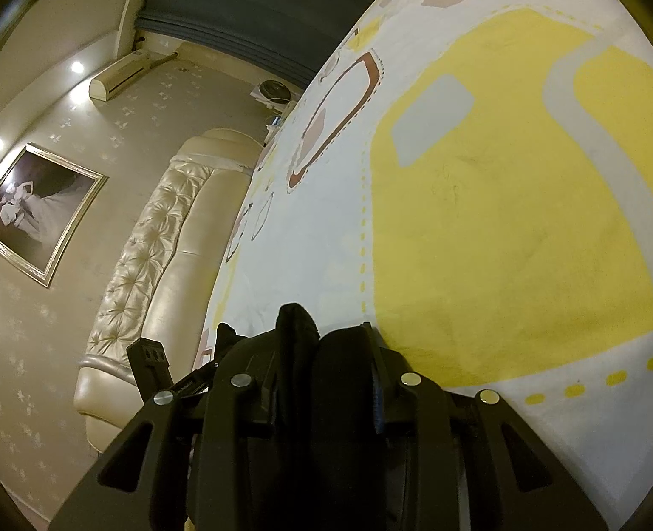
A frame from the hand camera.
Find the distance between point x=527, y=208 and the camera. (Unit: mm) Maybe 66 millimetres.
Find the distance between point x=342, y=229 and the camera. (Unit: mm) Maybe 186 millimetres.
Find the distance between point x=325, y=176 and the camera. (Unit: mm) Maybe 266 millimetres.
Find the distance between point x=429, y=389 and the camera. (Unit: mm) Maybe 71 millimetres.
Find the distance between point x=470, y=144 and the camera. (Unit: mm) Maybe 97 millimetres.
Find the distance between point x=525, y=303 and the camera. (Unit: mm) Maybe 59 millimetres.
